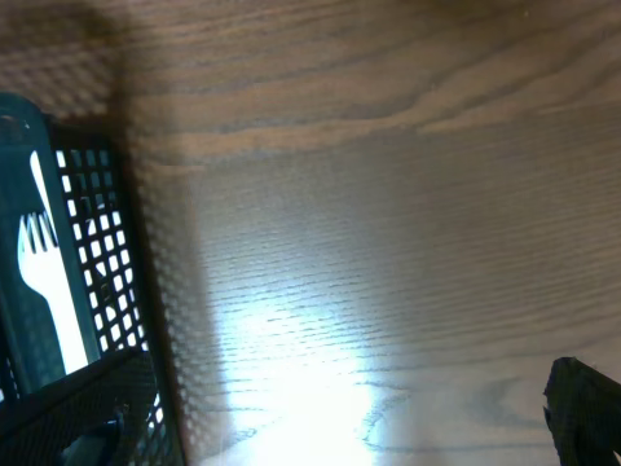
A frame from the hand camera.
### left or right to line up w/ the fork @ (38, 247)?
I'm going with left.

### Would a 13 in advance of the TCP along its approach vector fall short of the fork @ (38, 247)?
No

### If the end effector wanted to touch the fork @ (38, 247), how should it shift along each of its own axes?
It's 7.9 in to the left, 2.0 in down and 6.6 in forward.

